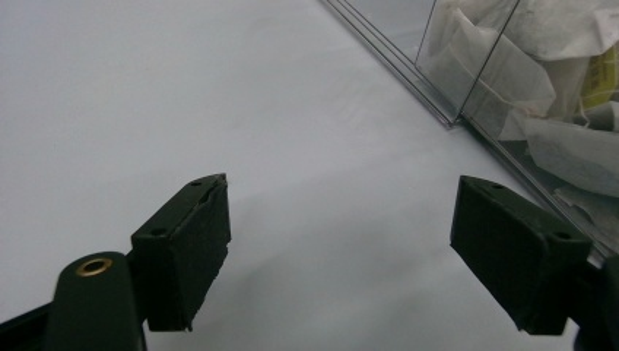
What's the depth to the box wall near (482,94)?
5.6 inches

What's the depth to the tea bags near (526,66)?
4.7 inches

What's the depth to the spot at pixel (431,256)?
4.8 inches

